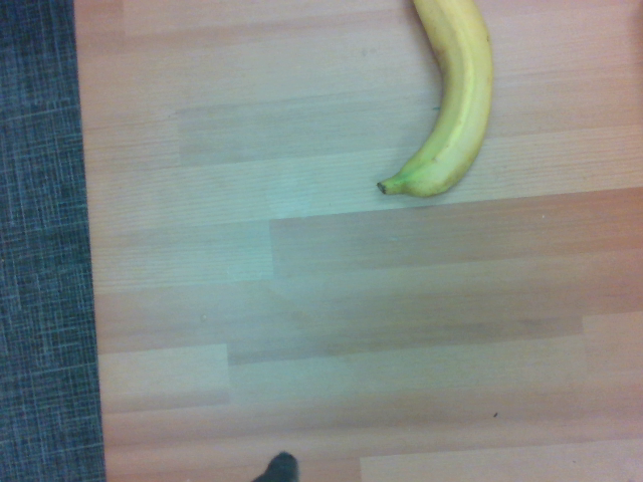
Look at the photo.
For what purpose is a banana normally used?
It is eaten as food.
How far does the camera sit from the banana @ (452, 110)?
16.3 in
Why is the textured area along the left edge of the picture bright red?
It is not red; it is dark blue-grey.
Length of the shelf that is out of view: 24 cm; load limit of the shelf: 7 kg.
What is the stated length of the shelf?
24 cm
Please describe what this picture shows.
The picture shows a piece of yellow fruit lying on a wooden surface, with a dark woven-textured area along the left side and a small dark tip at the bottom edge.
